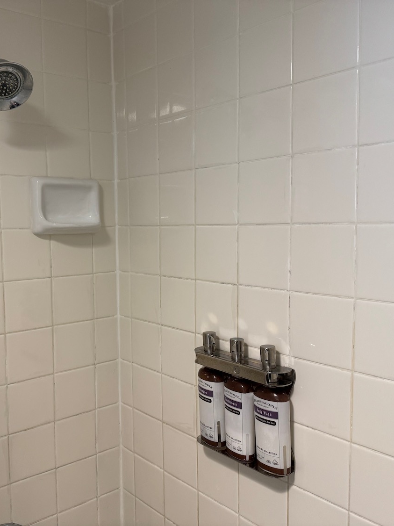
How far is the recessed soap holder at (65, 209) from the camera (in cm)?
139.2
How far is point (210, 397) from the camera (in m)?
1.126
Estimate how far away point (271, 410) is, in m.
0.989
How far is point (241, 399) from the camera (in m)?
1.053
